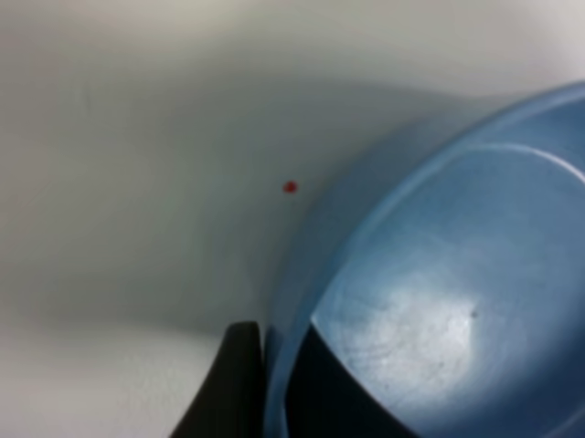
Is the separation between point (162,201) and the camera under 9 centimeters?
nope
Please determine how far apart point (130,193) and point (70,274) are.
2.2 centimeters
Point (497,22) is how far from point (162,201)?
8.4 centimeters
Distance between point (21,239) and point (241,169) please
4.9 centimeters
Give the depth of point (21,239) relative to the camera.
11.7 centimeters
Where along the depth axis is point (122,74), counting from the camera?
11.4 centimeters
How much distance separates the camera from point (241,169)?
12.0 centimeters
